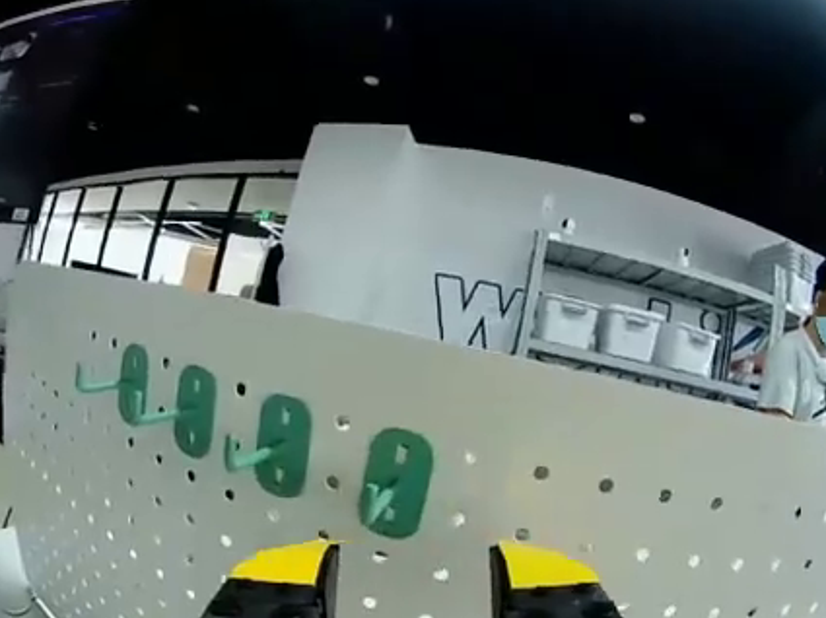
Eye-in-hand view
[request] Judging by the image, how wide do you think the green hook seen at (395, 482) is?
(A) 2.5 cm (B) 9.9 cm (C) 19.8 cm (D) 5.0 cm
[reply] A
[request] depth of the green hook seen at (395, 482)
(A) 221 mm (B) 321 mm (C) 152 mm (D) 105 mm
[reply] C
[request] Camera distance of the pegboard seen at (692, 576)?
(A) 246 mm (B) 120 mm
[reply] B
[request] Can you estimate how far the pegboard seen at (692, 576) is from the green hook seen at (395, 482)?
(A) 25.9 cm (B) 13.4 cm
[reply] B
